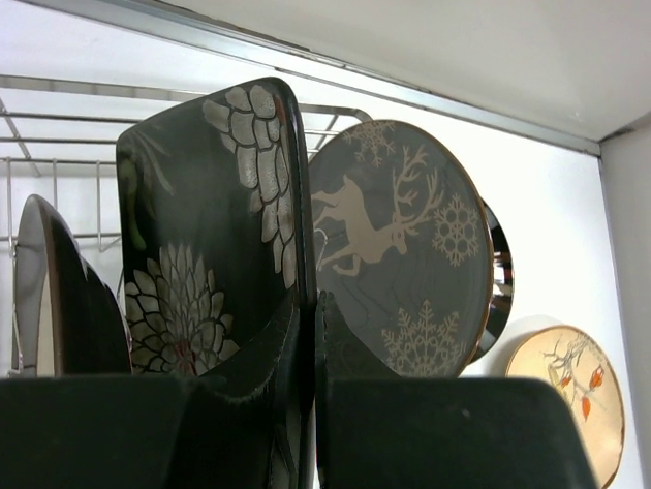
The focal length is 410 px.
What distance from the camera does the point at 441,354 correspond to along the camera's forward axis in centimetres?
25.6

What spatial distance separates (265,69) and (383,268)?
28.0 centimetres

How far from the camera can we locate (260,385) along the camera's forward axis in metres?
0.069

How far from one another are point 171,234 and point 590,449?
55.7 cm

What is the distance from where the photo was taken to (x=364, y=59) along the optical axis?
0.503 metres

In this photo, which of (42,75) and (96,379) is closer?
(96,379)

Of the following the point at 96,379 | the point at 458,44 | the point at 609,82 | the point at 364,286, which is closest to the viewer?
the point at 96,379

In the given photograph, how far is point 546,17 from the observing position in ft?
1.427

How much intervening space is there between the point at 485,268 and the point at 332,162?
0.517ft

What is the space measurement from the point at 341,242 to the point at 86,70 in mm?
284

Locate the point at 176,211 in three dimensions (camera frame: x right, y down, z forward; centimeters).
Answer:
(-6.9, -1.5, 18.9)

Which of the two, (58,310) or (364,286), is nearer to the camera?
(58,310)

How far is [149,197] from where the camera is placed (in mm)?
199

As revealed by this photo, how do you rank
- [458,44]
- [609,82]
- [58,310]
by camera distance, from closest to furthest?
[58,310] → [458,44] → [609,82]

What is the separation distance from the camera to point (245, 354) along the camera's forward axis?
0.294ft

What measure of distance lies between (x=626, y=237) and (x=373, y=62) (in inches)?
18.61

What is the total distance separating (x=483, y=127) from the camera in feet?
1.828

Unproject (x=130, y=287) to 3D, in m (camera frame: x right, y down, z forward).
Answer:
(-0.100, 0.022, 0.209)

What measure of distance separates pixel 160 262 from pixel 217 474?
0.565 ft

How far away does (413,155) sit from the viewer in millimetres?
278

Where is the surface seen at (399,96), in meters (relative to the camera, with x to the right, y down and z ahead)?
(0.094, -0.187, 0.518)

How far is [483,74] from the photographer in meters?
0.525

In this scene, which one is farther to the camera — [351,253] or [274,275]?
[351,253]
